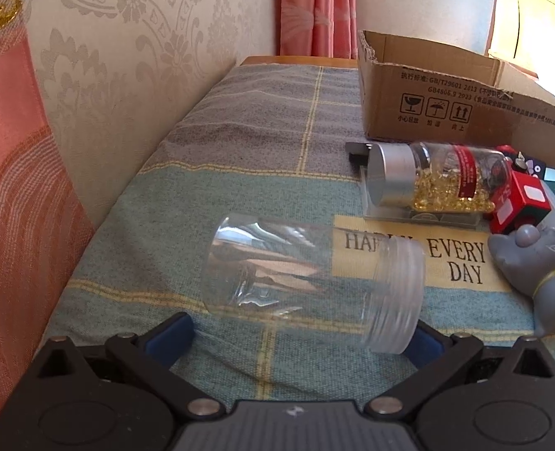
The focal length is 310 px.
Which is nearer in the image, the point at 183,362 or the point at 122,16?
the point at 183,362

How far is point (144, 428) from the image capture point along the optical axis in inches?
1.88

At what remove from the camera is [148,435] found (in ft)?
0.150

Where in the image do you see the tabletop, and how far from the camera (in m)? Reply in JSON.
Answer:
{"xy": [232, 187], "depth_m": 0.231}

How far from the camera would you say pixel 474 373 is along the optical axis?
0.246ft

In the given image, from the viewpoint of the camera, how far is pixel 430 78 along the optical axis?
21.8 cm

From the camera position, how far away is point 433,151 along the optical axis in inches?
6.47

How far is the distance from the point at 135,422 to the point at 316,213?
177 millimetres

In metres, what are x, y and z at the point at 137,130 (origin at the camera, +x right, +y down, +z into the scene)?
(-0.130, -0.088, 0.258)

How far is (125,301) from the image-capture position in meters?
0.162

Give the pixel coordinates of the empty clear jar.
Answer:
(315,283)

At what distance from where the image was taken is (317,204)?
216 mm

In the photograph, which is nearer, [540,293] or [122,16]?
[540,293]

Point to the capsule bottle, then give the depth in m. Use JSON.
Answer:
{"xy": [436, 179], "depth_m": 0.161}

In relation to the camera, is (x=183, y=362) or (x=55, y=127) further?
(x=55, y=127)

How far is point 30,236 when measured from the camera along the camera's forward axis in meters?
0.138

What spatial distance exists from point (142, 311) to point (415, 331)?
13.9 cm

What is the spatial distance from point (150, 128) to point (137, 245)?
14.5cm

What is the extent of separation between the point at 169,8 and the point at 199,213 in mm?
239

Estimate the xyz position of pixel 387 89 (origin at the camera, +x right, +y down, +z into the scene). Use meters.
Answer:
(0.092, -0.118, 0.235)
